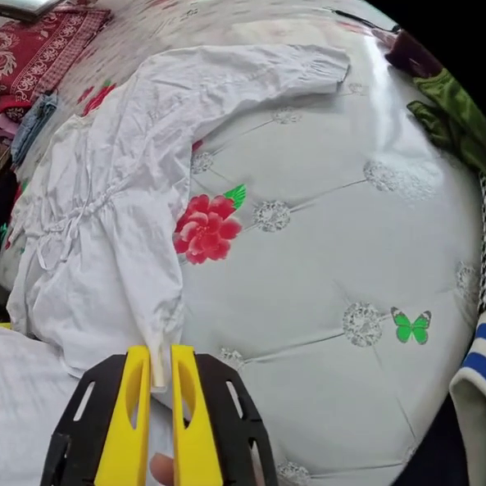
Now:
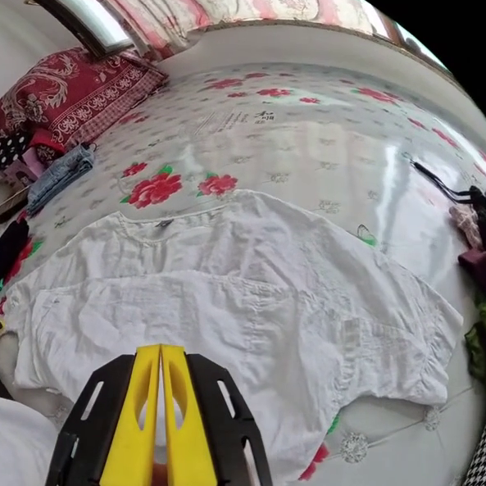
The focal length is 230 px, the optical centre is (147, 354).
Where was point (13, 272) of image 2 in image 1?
[12, 214]
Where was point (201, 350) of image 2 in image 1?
[118, 187]
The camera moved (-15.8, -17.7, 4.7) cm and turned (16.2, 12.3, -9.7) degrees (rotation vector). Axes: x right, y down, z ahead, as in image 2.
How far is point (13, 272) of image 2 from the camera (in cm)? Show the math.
Match in image 1: (12, 214)
Lens distortion: too large to triangulate
Depth ≈ 78.4 cm
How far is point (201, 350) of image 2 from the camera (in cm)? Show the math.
Match in image 1: (118, 187)
Lens distortion: too large to triangulate
Depth ≈ 31.8 cm
